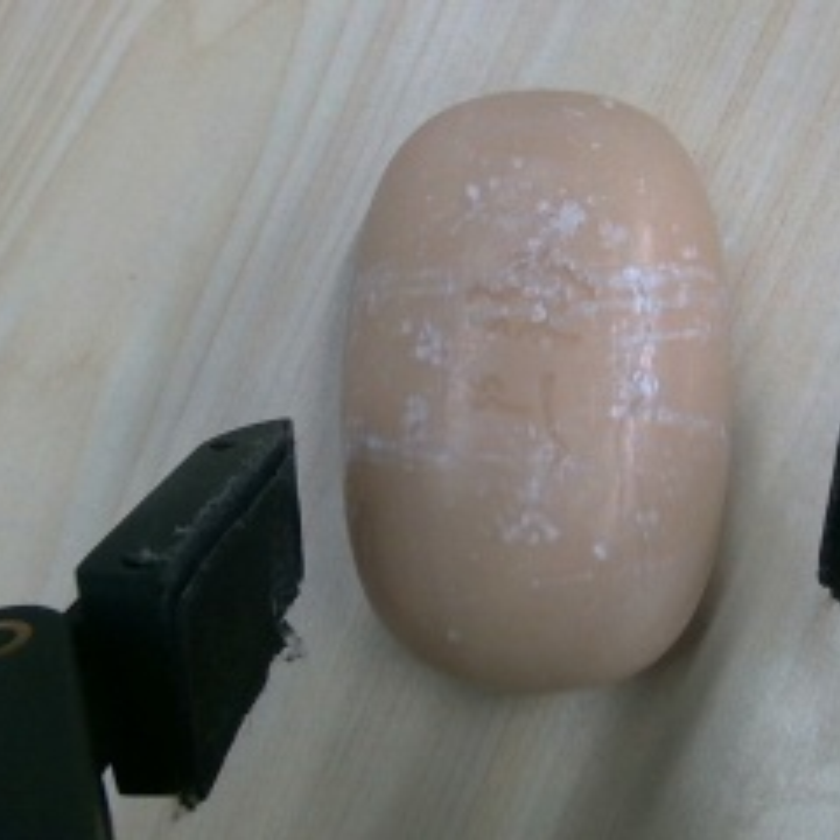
the soap bar at (537, 358) width (real) = 56mm
longest side of the soap bar at (537, 358) = 89mm
